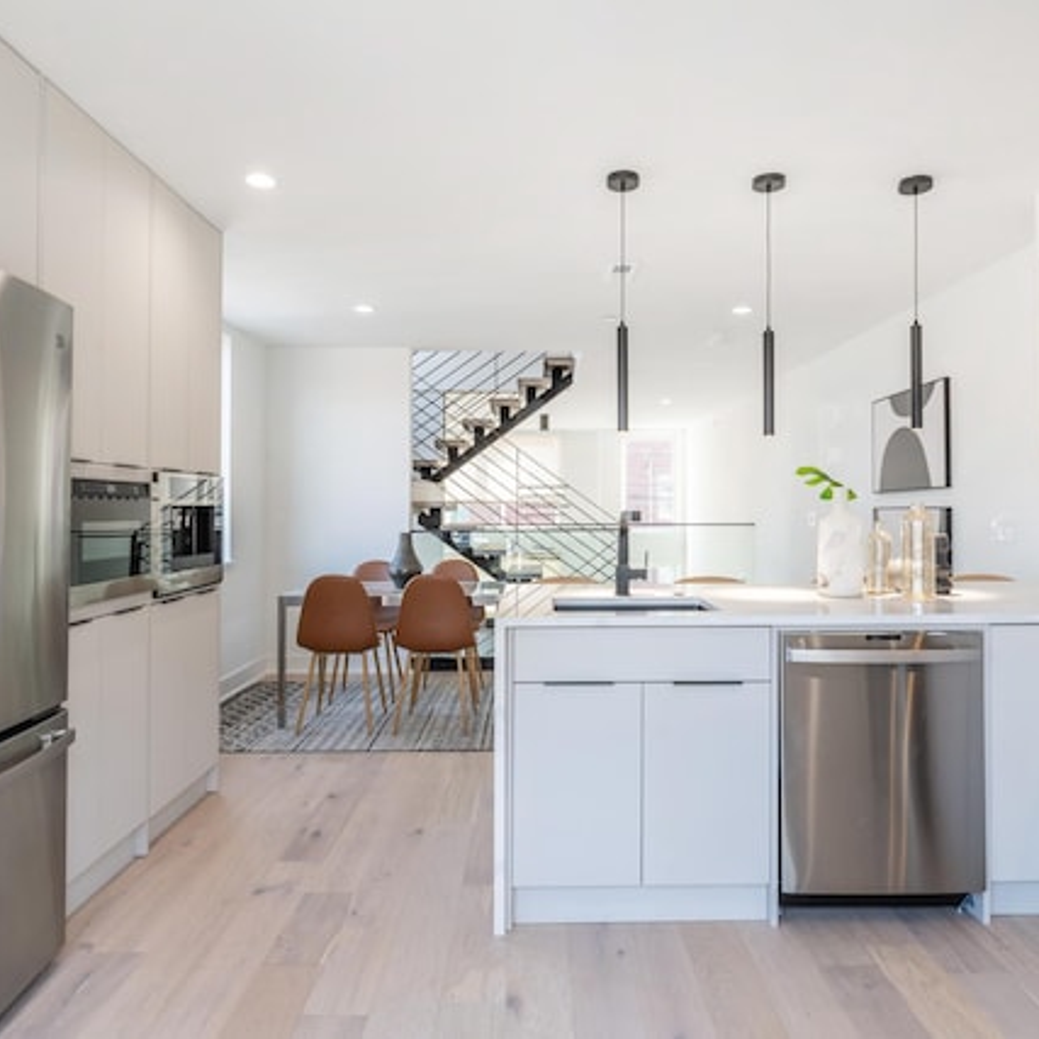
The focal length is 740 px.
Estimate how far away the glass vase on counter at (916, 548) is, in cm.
276.6
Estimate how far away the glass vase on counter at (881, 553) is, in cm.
287.7
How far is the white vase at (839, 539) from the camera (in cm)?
274.4
